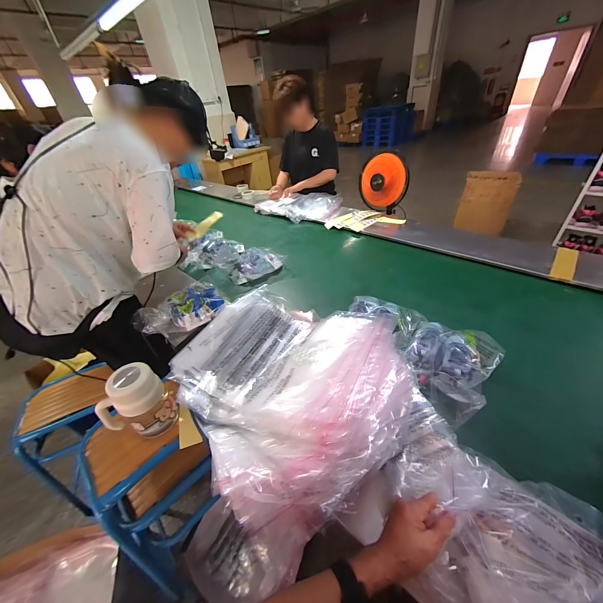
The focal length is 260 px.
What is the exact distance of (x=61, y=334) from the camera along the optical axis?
65.8 centimetres

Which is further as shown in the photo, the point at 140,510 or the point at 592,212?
the point at 592,212

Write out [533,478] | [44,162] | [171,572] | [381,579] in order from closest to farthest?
1. [381,579]
2. [533,478]
3. [44,162]
4. [171,572]

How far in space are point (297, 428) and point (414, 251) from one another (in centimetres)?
96.9

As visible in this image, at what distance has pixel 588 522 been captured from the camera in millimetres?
360

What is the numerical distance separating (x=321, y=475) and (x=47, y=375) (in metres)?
1.332

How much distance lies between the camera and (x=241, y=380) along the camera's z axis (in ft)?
1.761

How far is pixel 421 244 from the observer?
1141 millimetres

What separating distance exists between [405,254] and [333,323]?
0.689 m

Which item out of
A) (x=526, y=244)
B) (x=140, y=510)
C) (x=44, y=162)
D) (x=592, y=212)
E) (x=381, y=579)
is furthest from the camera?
(x=592, y=212)

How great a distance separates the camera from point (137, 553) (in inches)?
22.73

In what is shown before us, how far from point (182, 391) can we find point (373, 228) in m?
1.128

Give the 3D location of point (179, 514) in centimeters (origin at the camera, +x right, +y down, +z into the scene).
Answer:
(-47.2, 82.6, 99.3)

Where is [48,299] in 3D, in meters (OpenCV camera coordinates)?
(-0.595, -0.004, 0.603)

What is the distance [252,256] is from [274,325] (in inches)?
20.29

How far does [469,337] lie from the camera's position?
65.4cm

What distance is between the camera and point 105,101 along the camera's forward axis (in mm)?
688

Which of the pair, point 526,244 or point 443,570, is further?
point 526,244

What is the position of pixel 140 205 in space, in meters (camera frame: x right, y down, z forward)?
(-0.403, -0.241, 0.641)

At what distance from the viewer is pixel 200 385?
518 millimetres

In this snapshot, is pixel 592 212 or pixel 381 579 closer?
pixel 381 579

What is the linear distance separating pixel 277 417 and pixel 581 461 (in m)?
0.595

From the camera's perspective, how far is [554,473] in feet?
1.573
